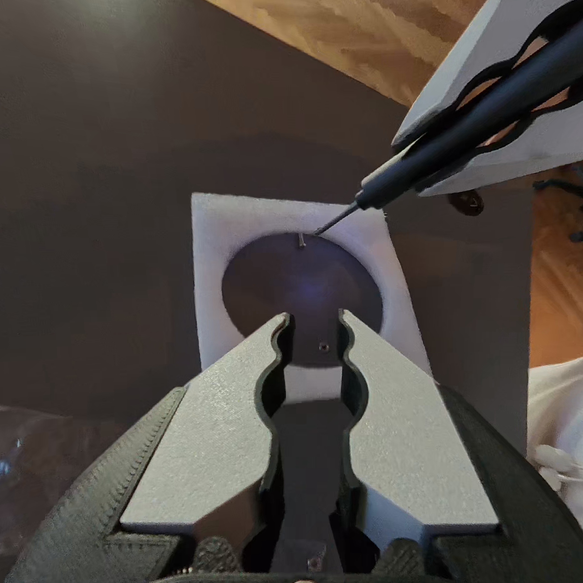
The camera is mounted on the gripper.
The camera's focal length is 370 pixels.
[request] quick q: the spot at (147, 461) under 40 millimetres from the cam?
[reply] No.
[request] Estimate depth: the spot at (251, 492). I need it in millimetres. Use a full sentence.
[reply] Relative to the camera, the spot at (251, 492) sits at a depth of 65 millimetres.
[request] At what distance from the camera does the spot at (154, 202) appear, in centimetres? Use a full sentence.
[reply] Seen from the camera, the spot at (154, 202) lies at a depth of 22.0 centimetres.
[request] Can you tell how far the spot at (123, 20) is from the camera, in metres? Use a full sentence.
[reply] In this image, the depth of the spot at (123, 20) is roughly 0.296 metres.
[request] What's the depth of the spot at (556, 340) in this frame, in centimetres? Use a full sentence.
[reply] Relative to the camera, the spot at (556, 340) sits at a depth of 170.4 centimetres.
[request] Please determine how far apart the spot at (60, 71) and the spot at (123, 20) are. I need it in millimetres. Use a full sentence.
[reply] The direct distance between the spot at (60, 71) and the spot at (123, 20) works out to 72 millimetres.
